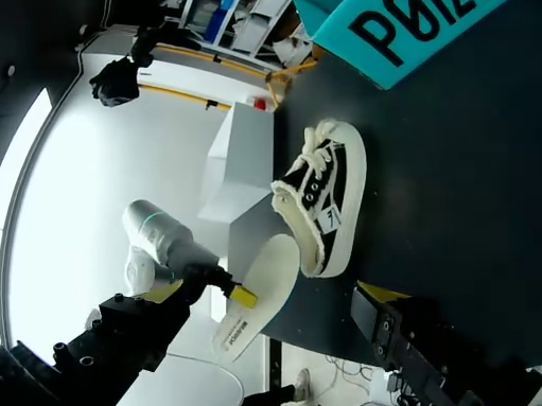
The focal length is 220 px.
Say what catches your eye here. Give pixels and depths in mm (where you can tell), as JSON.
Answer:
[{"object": "insole", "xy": [273, 274]}, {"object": "shoe", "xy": [325, 203], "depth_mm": 309}]

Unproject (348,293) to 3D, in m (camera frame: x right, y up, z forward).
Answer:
(0.118, -0.136, 0.307)

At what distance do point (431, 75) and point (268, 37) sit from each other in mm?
2557

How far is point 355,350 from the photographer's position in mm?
259

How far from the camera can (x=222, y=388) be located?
130.6cm

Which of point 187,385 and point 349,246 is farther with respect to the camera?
point 187,385

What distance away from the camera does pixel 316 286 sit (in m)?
0.376

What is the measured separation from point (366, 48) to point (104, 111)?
90.58 inches

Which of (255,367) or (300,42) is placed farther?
(300,42)

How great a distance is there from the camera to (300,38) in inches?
72.24

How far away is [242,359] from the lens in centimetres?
150.1

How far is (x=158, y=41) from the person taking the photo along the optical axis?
4.998ft

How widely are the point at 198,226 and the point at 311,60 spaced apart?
1.942 meters

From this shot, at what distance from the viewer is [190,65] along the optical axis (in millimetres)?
1873

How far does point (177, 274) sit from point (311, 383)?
152.3 cm

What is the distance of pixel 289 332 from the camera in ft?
1.369

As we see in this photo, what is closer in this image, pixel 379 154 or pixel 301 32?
pixel 379 154

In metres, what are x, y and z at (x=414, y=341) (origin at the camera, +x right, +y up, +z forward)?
(0.043, -0.041, 0.047)
